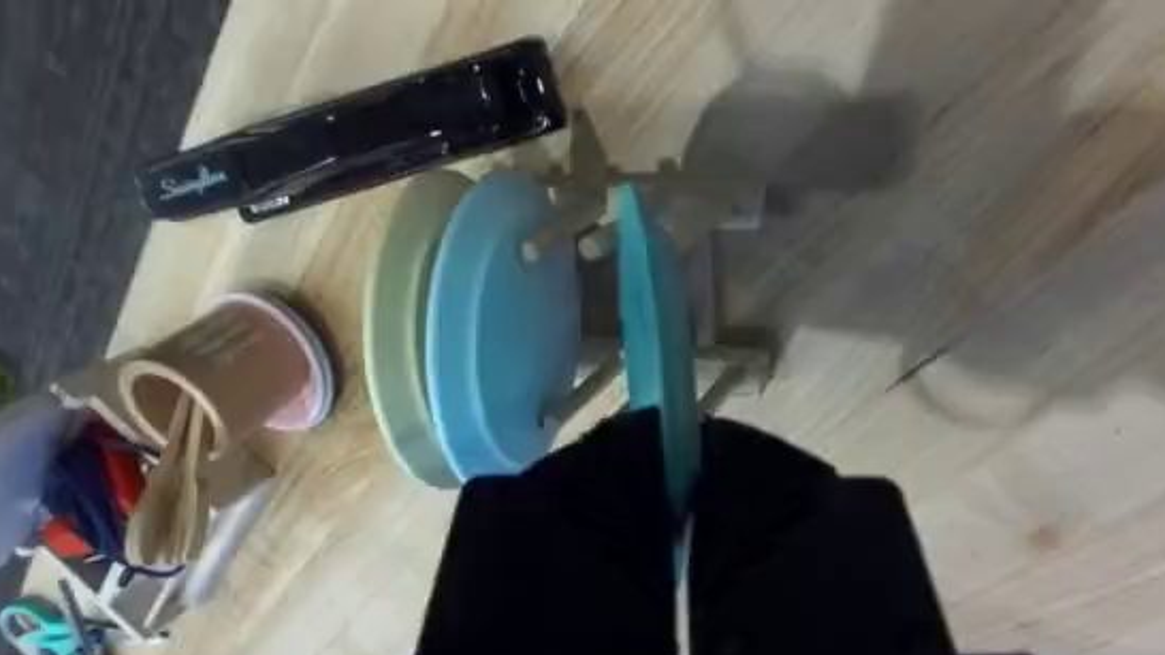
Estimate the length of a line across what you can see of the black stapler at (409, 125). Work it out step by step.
True span ≈ 18.0 cm
Edge pixels: (147, 208), (556, 79)
Apparent span = sqrt((556 - 147)^2 + (208 - 79)^2) = 429 px
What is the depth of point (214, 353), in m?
0.364
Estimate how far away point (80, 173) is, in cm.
189.3
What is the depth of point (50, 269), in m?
2.085
